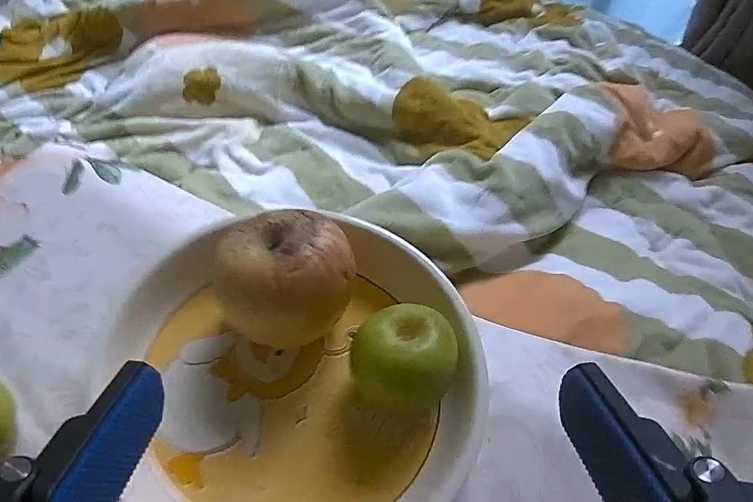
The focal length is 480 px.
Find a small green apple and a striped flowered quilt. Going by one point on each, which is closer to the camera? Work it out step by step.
Small green apple: pixel (405, 353), depth ≈ 20.1 cm
Striped flowered quilt: pixel (612, 196), depth ≈ 59.3 cm
Comparison: 20.1 < 59.3
Closer to the camera: small green apple
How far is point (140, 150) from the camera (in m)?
0.639
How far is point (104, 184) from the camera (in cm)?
34.0
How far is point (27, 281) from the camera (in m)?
0.281
